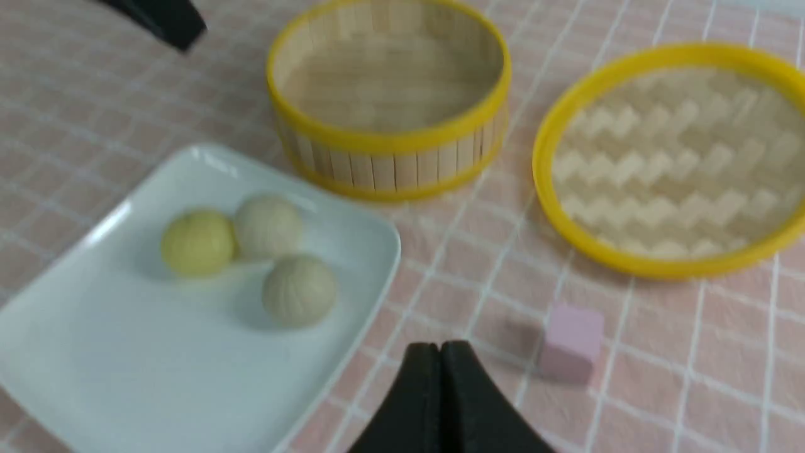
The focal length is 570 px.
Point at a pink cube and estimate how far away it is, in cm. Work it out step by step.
Pixel: (571, 345)
Endpoints: (562, 381), (581, 309)
Span in the image = sqrt((581 - 562)^2 + (381 - 309)^2) = 74 px
Actual span ≈ 5.0 cm
Distance = focal length * actual span / span in the image = 570 * 5.0 / 74 = 38.5 cm
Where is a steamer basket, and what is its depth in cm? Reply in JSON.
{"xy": [390, 71], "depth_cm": 57.0}
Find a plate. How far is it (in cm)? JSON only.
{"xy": [152, 365], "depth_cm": 40.6}
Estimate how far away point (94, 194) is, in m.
0.516
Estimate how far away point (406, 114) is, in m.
0.524
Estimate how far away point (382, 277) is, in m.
0.430
